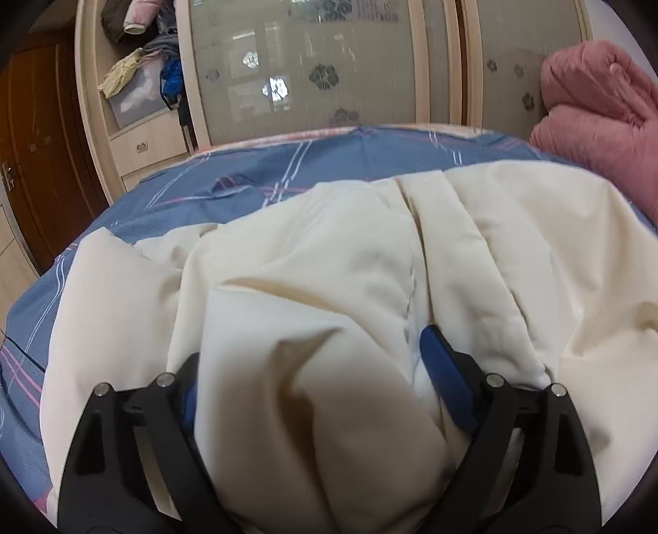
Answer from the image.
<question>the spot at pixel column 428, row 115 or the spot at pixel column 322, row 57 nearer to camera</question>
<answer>the spot at pixel column 322, row 57</answer>
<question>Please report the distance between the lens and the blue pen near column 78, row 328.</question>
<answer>No blue pen in view, so I can't say.</answer>
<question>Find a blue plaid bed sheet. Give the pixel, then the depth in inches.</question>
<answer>column 255, row 173, 13.3 in</answer>
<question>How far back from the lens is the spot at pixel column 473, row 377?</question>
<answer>2.5 in</answer>
